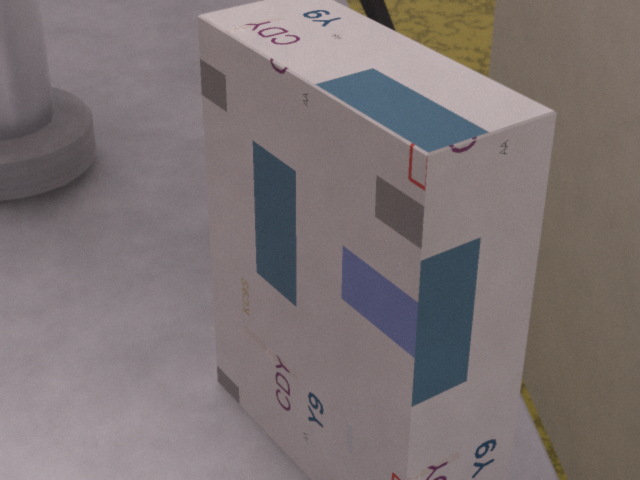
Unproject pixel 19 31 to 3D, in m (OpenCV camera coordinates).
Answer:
(-0.195, -0.135, 0.715)

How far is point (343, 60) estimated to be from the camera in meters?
0.43

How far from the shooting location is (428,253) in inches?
15.35

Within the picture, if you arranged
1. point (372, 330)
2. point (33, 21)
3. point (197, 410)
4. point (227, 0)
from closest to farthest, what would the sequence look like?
point (372, 330) < point (197, 410) < point (33, 21) < point (227, 0)

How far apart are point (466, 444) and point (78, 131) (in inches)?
16.07

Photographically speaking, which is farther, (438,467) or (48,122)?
(48,122)

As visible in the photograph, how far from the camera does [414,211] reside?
1.258 feet

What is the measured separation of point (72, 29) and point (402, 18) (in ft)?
6.26

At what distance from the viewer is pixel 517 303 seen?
435 millimetres

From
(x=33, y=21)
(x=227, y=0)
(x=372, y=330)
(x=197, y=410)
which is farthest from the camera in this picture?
(x=227, y=0)

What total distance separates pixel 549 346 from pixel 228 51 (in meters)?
1.08

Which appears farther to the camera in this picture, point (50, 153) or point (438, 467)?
point (50, 153)

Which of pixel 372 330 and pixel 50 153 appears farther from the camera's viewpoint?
pixel 50 153

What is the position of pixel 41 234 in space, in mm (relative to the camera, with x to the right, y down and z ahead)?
(-179, -4, 708)

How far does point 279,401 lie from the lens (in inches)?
20.68

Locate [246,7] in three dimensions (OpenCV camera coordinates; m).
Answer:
(-0.032, -0.102, 0.483)

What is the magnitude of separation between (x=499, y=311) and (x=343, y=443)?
0.10 m

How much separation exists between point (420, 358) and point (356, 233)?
5.3 cm

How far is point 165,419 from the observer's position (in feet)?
1.83

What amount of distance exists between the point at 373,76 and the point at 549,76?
102.1cm

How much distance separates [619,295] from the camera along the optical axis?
3.979 ft

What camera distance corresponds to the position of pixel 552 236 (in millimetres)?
1424

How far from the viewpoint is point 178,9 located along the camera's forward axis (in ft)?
3.46
